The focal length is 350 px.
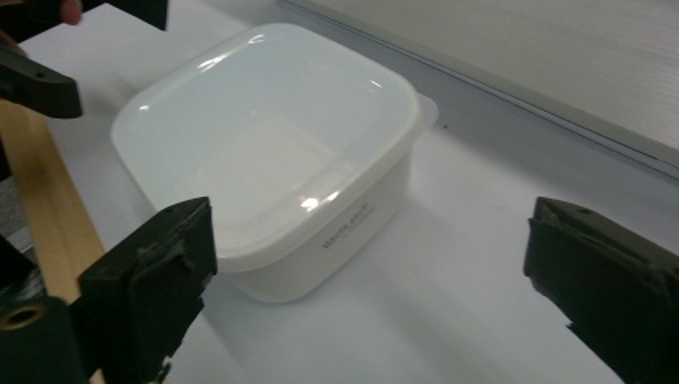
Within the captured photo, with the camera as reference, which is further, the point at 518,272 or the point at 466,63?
the point at 466,63

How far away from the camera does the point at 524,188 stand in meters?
0.181

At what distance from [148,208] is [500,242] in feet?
0.675

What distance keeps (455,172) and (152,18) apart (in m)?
0.205

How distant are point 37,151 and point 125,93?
0.280 ft

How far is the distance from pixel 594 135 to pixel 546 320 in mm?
107

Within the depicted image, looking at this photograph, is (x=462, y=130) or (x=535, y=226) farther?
(x=462, y=130)

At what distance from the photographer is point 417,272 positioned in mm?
166

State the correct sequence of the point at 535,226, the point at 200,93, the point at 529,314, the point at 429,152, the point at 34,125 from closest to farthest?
the point at 535,226 → the point at 529,314 → the point at 200,93 → the point at 429,152 → the point at 34,125

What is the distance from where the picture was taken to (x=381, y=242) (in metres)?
0.178

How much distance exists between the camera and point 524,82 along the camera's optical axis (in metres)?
0.204

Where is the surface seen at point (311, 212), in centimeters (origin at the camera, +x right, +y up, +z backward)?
(-0.9, -0.7, -12.4)

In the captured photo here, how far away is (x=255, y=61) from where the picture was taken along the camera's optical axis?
0.175 meters

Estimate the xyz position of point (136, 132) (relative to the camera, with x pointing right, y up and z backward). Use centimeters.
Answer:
(-9.4, 2.9, -16.2)

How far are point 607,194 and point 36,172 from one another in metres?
0.389

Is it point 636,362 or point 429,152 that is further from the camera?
point 429,152

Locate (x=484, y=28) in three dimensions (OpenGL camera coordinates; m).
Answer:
(0.102, 0.115, -0.240)

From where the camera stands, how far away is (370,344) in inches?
5.96

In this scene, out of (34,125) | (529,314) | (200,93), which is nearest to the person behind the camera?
(529,314)

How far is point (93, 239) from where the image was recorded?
227 mm

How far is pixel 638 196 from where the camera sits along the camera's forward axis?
168mm

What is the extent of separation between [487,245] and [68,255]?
0.257 m

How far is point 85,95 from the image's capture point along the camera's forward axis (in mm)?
302
